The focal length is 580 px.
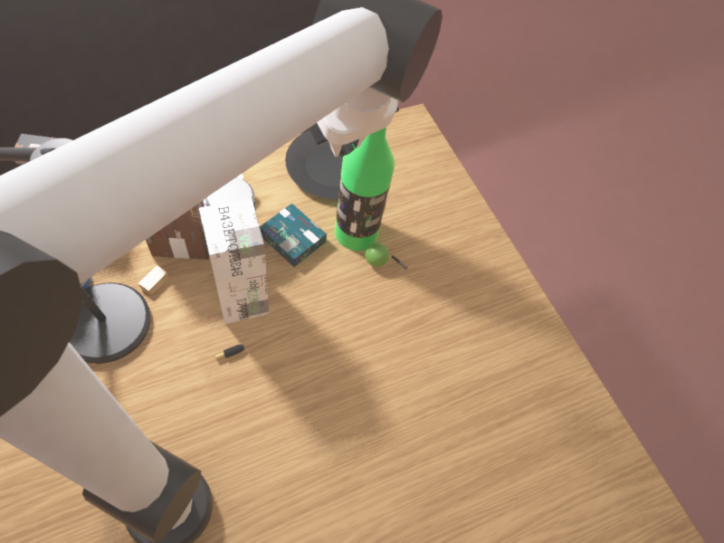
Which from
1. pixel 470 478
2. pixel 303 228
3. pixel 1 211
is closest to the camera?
pixel 1 211

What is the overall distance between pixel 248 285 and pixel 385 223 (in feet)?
1.00

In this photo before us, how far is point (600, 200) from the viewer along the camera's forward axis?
2.10 m

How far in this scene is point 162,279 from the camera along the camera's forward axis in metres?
0.91

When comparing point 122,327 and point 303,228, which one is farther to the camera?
point 303,228

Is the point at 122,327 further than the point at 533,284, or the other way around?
the point at 533,284

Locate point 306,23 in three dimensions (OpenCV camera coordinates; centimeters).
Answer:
(-12.6, -56.0, 131.6)

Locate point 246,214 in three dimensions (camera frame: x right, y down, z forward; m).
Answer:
(-0.149, -0.073, 0.753)

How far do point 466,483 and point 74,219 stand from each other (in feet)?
2.27

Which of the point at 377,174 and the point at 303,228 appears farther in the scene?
the point at 303,228

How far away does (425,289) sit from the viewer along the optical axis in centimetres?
96.1

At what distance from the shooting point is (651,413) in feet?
5.61

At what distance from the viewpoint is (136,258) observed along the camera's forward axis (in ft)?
3.06

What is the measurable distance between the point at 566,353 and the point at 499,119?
1.52 meters

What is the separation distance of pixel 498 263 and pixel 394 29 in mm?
608

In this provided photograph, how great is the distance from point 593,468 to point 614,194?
1.52m

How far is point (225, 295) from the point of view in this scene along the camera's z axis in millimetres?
816

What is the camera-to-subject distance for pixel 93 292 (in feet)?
2.87

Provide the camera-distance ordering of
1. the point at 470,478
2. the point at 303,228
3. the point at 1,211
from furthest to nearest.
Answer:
the point at 303,228 → the point at 470,478 → the point at 1,211

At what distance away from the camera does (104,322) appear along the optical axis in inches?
33.60

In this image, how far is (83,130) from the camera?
1.31m

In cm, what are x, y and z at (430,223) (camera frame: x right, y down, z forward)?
(12.1, -8.4, 102.9)

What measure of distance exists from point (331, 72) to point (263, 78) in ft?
0.20
